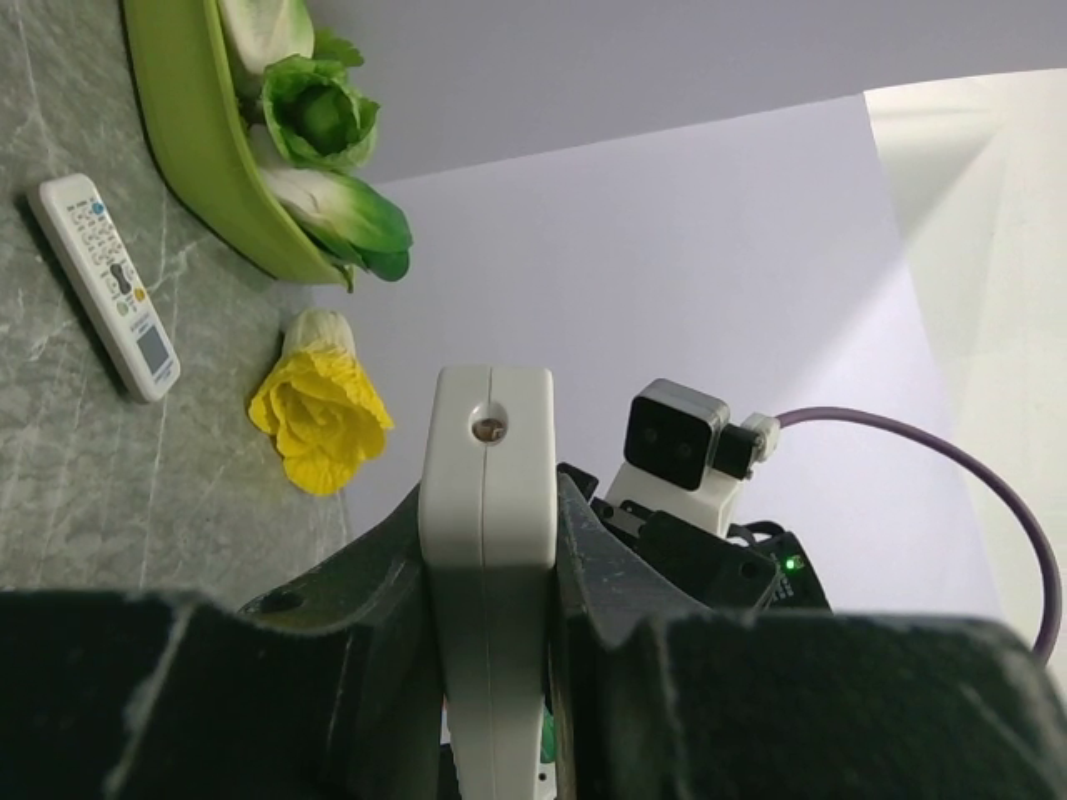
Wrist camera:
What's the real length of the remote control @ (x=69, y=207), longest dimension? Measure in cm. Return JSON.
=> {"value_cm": 12.9}
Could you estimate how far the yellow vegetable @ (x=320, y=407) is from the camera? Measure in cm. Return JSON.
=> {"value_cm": 63.8}
